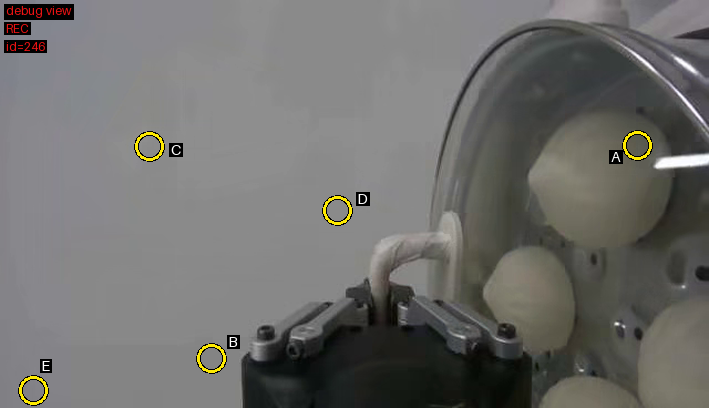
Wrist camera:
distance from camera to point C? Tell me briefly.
523 millimeters, roughly.
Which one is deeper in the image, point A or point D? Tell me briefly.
Point D is deeper.
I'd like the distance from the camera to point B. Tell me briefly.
550 millimeters, roughly.
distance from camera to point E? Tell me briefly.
Point E sits about 529 millimeters away.
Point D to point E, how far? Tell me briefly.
Around 516 millimeters, point to point.
